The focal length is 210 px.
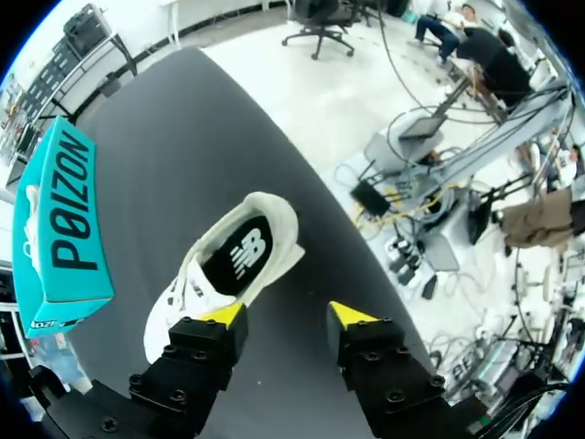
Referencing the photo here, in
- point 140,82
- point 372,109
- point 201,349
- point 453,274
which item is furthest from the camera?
point 372,109

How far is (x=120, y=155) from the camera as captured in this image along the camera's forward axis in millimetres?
306

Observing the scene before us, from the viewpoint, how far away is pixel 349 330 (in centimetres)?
8.1

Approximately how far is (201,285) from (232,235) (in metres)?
0.094

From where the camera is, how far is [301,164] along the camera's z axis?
0.305m

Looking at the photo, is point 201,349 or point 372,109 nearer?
point 201,349

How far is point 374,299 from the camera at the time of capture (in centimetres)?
26.1

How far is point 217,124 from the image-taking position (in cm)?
32.1

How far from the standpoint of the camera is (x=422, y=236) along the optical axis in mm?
888

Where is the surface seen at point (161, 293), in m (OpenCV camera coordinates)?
(-0.199, 0.111, 0.251)

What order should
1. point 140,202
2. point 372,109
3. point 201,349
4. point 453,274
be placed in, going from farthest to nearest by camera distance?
1. point 372,109
2. point 453,274
3. point 140,202
4. point 201,349

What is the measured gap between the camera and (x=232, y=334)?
8.5 cm

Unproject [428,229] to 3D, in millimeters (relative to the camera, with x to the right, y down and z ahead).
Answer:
(692, 44, 880)

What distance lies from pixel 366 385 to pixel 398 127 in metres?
1.054

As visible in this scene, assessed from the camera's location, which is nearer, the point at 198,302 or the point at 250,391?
the point at 198,302

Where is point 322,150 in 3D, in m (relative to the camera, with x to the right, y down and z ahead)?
(0.178, -0.408, 1.159)

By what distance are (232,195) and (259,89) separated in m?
1.361

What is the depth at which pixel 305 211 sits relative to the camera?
0.941ft

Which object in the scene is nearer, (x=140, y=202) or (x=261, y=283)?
(x=261, y=283)

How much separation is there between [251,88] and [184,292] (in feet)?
5.060

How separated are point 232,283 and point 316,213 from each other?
14.7 cm

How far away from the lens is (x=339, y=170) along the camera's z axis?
103.3 cm

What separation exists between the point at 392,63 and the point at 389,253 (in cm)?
195.3
